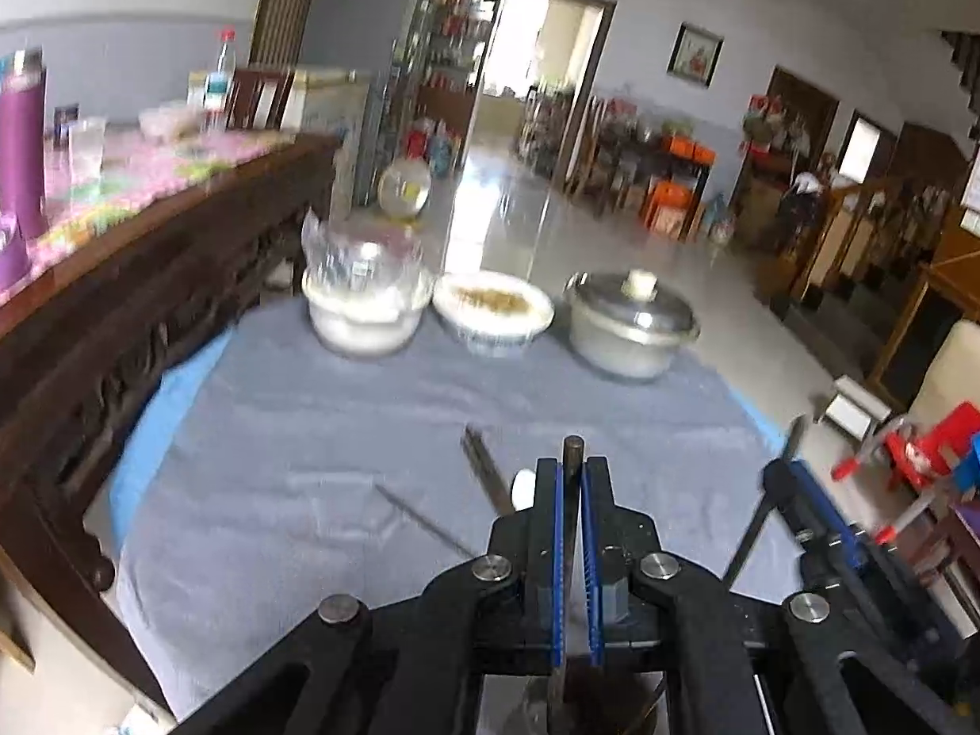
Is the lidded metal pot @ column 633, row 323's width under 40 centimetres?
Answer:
yes
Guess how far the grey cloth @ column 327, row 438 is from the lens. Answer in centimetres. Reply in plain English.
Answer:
The distance between the lens and the grey cloth @ column 327, row 438 is 46.3 centimetres.
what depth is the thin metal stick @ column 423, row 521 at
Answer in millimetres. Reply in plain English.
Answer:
Looking through the camera, the thin metal stick @ column 423, row 521 is about 416 millimetres away.
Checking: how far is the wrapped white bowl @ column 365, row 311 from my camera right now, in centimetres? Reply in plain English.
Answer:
The depth of the wrapped white bowl @ column 365, row 311 is 54.9 centimetres.
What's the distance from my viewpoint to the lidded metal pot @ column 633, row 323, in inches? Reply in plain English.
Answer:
The distance from the camera to the lidded metal pot @ column 633, row 323 is 26.8 inches.
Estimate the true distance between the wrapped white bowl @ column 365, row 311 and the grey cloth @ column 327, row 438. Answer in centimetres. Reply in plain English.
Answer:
Measured point to point, the wrapped white bowl @ column 365, row 311 and the grey cloth @ column 327, row 438 are 16.3 centimetres apart.
